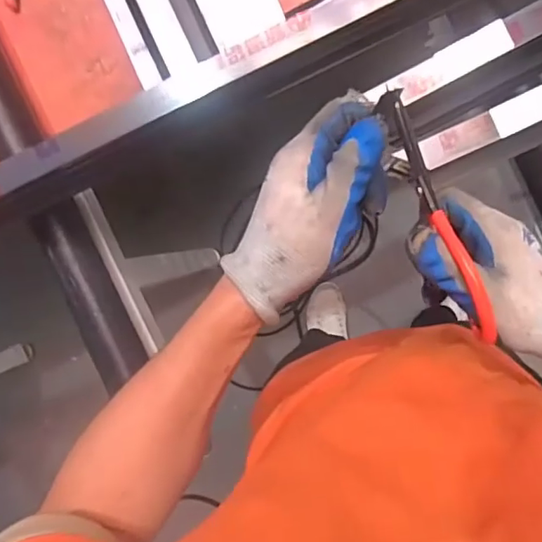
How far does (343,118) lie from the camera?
34.9 centimetres

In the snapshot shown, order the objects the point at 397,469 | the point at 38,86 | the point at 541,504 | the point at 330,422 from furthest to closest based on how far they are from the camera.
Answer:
the point at 38,86
the point at 330,422
the point at 397,469
the point at 541,504

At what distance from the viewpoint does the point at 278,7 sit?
0.71m

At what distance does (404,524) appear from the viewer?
266 mm

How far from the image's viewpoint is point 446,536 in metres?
0.26

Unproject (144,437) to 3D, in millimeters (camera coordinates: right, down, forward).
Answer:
(-87, 117, 388)

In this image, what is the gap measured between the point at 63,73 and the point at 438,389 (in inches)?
25.22

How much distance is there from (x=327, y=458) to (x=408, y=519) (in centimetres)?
6.8

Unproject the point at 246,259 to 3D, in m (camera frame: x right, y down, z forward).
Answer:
(-0.015, -0.007, 0.353)

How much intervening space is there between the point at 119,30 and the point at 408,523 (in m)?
0.71

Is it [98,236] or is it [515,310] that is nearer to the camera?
[515,310]

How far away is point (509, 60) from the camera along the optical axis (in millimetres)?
644

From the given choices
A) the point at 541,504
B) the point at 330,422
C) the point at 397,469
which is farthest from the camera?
the point at 330,422

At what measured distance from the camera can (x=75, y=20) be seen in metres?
0.75

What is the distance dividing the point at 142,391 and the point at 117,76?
511 millimetres

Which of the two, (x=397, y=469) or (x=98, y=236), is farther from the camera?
(x=98, y=236)

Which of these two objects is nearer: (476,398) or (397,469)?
(397,469)

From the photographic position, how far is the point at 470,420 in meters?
0.36

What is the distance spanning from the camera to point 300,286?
1.139ft

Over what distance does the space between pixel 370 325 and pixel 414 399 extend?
1122 millimetres

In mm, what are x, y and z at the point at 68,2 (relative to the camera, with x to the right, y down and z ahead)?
(-269, -358, 749)

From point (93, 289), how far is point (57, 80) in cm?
29.0

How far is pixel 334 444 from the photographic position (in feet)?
1.12
